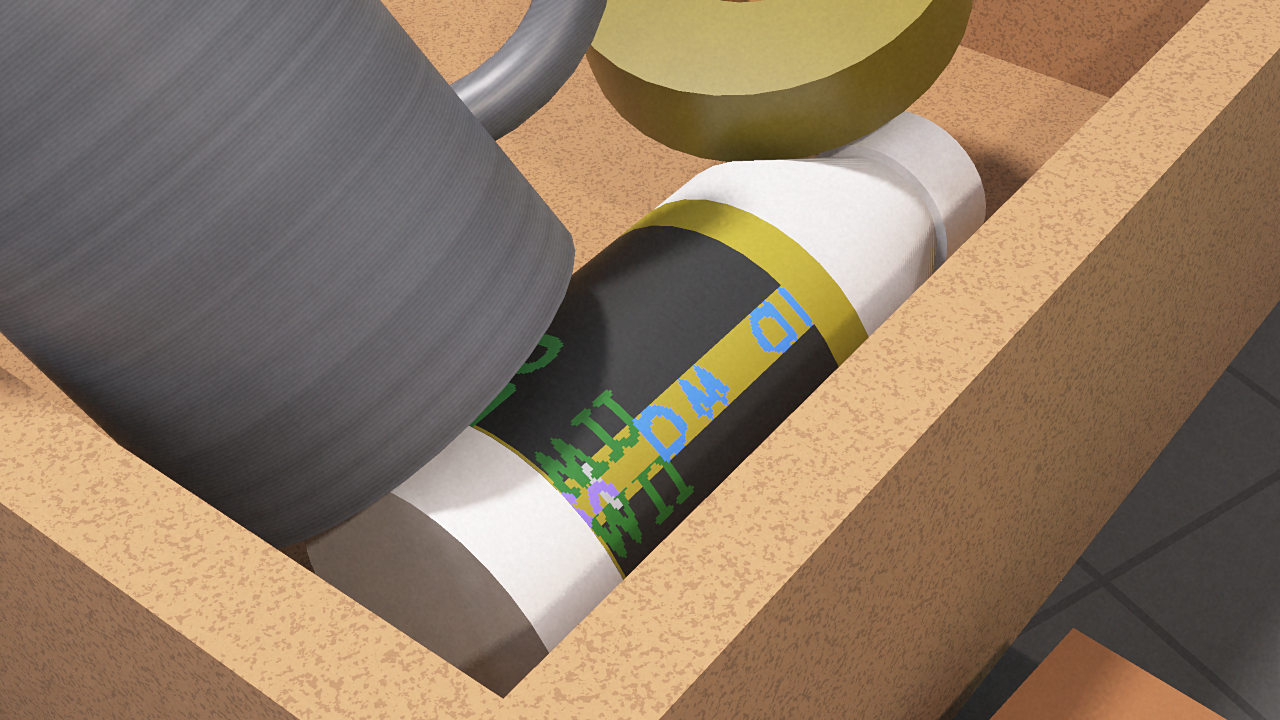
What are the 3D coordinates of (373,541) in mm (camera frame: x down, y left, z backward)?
(25, 36, -231)

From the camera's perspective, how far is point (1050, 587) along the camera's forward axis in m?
0.269

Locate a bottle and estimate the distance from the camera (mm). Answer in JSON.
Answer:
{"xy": [652, 392], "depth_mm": 235}

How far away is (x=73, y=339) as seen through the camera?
0.670ft

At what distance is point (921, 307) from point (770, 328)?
4.0 centimetres

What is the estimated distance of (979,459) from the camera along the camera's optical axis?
214 millimetres

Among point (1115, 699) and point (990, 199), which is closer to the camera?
point (1115, 699)

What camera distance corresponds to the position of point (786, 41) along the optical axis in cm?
27.3

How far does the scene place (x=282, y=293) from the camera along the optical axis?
201 mm

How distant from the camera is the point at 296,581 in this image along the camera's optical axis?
18.1 cm

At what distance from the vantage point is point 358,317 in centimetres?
20.5

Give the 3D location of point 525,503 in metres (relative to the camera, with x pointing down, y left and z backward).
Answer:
(0.019, 0.015, -0.220)

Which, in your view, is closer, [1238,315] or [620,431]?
[620,431]

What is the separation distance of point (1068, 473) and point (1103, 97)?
143 millimetres

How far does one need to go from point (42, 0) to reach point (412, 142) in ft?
0.153

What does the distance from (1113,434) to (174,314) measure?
0.143 metres

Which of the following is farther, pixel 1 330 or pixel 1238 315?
pixel 1238 315

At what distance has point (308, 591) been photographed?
7.10 inches
